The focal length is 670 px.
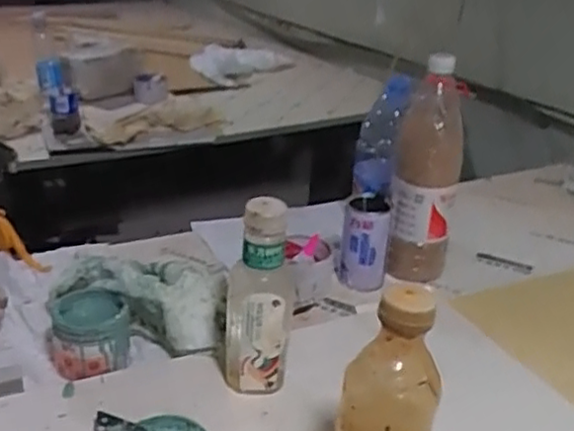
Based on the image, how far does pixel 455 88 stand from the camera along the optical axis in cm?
82.3

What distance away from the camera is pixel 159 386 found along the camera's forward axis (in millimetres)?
687

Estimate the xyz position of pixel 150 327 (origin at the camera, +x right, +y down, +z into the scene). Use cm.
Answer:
(-16.1, 13.3, 78.6)

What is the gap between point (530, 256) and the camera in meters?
1.17

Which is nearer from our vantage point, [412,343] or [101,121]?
[412,343]

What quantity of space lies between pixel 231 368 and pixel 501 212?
697mm

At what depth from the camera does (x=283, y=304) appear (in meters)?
0.64

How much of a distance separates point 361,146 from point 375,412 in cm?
61.9

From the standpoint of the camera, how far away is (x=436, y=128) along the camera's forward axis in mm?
854

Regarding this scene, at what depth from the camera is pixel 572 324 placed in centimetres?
82.9

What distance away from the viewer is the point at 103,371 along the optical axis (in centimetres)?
71.3

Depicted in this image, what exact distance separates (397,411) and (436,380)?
38mm

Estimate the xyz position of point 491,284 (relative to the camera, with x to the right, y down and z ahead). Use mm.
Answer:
(291, 98, 973)

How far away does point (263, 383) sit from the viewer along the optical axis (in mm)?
687

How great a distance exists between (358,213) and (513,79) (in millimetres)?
663

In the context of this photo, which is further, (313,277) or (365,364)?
(313,277)

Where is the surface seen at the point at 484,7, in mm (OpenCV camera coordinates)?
(409, -431, 1414)

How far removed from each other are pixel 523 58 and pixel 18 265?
1.02m

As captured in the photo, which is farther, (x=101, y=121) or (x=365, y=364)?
(x=101, y=121)

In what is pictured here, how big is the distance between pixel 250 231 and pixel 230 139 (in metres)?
1.00

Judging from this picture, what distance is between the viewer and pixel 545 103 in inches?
55.49

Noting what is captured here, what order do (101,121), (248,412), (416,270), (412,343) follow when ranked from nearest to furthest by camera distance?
1. (412,343)
2. (248,412)
3. (416,270)
4. (101,121)

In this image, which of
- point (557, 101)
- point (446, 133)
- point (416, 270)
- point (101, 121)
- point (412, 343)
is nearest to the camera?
point (412, 343)
